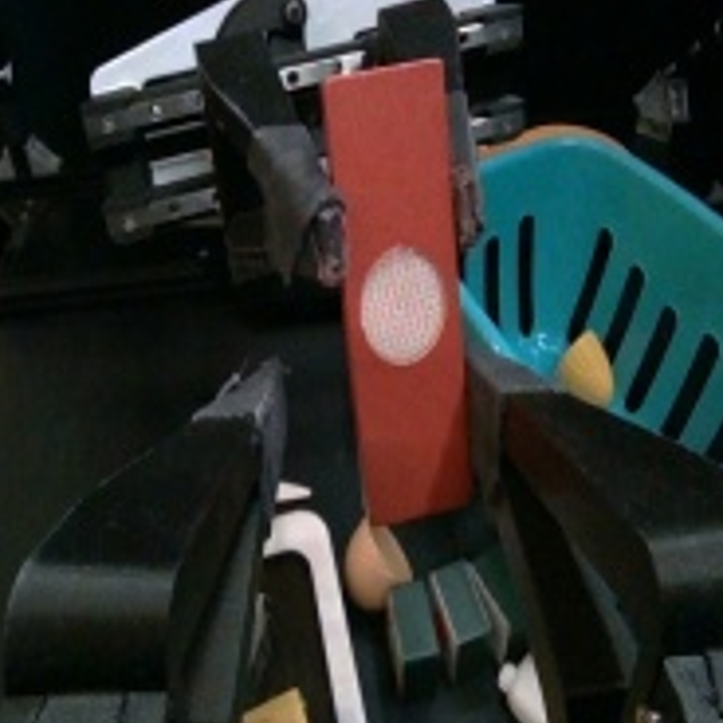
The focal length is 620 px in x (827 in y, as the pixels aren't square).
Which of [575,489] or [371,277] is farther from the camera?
[371,277]

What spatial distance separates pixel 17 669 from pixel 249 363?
466 mm

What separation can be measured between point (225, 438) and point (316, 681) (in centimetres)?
27.1

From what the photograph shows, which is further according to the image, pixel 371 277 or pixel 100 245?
pixel 100 245

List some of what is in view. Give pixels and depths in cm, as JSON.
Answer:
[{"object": "salmon", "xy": [398, 277], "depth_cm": 13.1}]

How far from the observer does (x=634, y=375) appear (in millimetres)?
454

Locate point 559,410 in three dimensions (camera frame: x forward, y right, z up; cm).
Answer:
(10.8, 3.4, -0.6)

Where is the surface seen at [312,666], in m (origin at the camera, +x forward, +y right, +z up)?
(0.351, -0.027, -0.127)

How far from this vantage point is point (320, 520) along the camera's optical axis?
0.40 meters

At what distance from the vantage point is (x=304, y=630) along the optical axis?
1.192 ft

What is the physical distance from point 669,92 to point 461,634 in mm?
547

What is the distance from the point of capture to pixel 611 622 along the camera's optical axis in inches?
4.35

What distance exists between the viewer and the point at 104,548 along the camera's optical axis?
77 millimetres

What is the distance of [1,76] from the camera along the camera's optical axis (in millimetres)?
596

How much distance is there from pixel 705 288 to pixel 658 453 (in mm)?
354

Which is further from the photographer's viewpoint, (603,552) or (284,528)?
(284,528)

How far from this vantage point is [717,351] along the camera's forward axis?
39.9cm

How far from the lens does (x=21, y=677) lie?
7.1 cm
